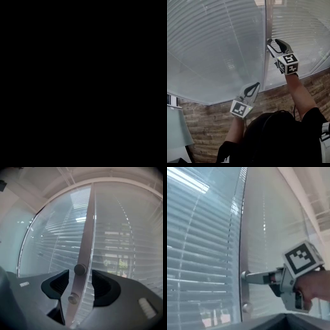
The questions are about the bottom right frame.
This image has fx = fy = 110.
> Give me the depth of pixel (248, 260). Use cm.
approximately 38.8 centimeters
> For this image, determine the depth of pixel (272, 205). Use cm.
approximately 66.7 centimeters
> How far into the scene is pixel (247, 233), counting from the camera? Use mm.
approximately 427 millimeters
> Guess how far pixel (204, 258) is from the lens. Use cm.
approximately 28.7 centimeters
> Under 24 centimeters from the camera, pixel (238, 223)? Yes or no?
no
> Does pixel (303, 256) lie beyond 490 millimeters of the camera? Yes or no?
no
